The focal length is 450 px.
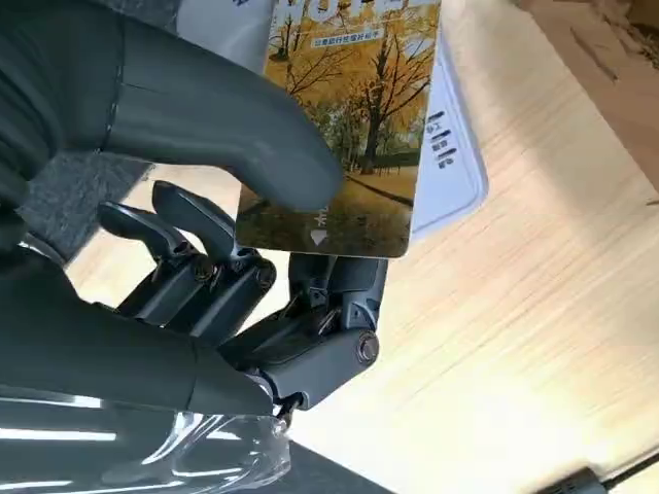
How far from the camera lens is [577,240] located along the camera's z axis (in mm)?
253

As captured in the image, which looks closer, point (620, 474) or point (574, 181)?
point (574, 181)

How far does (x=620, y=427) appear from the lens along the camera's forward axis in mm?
346

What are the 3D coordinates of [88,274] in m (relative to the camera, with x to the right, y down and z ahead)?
(-0.125, 0.014, 0.231)

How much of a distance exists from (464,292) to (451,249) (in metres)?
0.033

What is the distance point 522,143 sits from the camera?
220 millimetres

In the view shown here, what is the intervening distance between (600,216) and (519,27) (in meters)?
0.119

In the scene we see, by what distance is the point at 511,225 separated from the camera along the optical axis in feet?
0.796

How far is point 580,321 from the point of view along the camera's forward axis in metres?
0.285

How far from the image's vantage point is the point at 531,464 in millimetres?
355

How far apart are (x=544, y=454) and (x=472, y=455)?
0.207 feet

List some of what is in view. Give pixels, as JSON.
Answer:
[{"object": "card", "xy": [344, 125]}]

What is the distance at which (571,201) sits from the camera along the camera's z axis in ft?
0.787

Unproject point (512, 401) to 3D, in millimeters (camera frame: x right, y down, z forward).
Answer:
(130, 111, 314)

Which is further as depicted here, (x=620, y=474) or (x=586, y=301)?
(x=620, y=474)

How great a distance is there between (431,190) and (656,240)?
16.5cm

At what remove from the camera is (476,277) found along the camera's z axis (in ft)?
0.842
